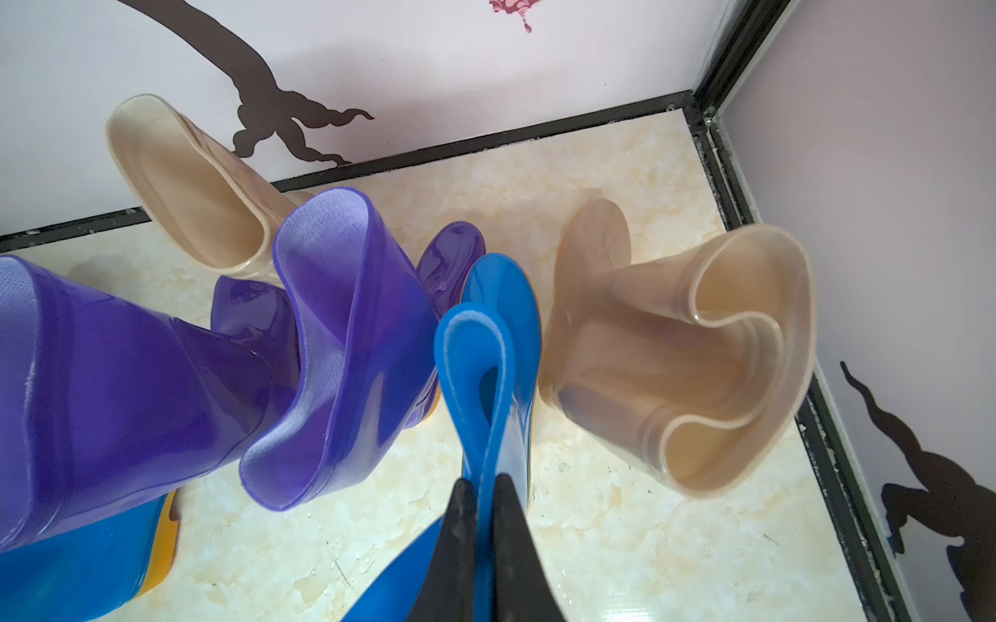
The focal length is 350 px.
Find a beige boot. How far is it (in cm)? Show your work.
Position in the image: (696, 314)
Opposite edges: (659, 479), (694, 248)
Span in pixels = √((694 − 659)² + (479 − 248)²) = 234 px
Real span ≈ 11.0 cm
Depth = focal length × real span / span in pixels = 350 × 11.0 / 234 = 16.5 cm
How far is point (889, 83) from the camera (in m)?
0.314
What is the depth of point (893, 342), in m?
0.347
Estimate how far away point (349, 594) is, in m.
0.385
